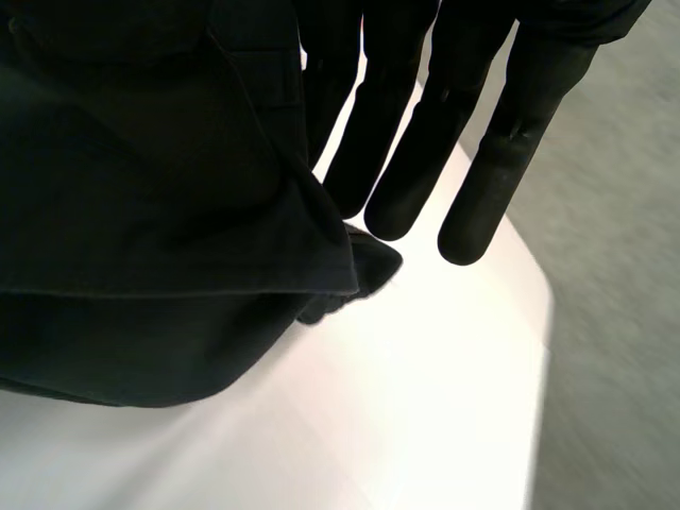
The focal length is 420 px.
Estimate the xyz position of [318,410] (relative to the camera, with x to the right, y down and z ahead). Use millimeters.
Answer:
(-11, 100, 263)

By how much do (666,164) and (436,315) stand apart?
422 mm

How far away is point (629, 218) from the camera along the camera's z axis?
0.60 metres

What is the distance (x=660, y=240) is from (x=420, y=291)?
1.443 feet

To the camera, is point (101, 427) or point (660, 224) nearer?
point (101, 427)

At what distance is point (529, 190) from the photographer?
656 millimetres

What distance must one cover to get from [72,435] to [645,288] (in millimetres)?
743

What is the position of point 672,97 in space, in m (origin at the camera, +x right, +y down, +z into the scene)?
(0.426, -0.196, 0.526)

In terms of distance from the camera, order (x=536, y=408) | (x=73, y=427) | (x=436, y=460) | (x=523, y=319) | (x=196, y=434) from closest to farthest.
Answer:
(x=73, y=427) → (x=196, y=434) → (x=436, y=460) → (x=536, y=408) → (x=523, y=319)

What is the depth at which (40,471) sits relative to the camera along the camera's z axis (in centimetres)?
16.2

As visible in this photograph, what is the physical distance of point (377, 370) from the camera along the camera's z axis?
31.4 cm

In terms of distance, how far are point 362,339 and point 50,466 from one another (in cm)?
20.4

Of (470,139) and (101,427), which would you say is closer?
(101,427)

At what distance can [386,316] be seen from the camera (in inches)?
13.67

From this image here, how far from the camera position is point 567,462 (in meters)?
0.84

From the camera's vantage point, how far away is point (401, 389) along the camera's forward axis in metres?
0.32

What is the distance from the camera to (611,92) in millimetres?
553

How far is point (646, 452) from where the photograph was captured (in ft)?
2.45

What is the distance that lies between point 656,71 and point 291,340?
0.57 meters

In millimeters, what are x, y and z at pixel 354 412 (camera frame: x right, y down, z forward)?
(12, 109, 282)

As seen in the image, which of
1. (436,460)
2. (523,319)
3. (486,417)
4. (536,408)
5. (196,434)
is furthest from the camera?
(523,319)

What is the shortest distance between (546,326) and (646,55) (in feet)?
1.22

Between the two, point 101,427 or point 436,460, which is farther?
point 436,460
